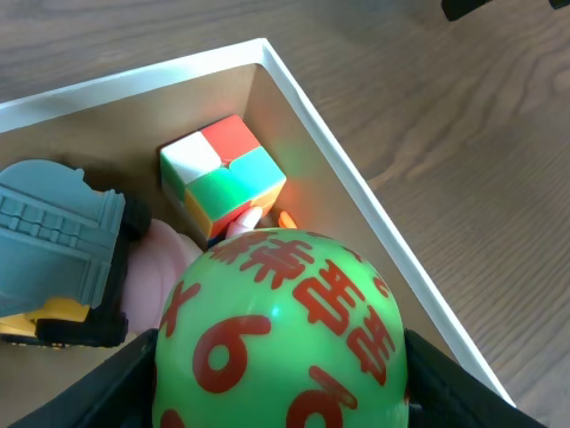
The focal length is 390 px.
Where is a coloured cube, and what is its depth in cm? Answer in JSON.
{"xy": [222, 177], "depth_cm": 19.9}
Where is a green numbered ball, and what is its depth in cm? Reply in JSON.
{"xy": [280, 354], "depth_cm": 7.0}
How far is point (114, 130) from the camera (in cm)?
17.9
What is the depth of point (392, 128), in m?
0.315
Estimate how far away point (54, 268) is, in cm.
12.6
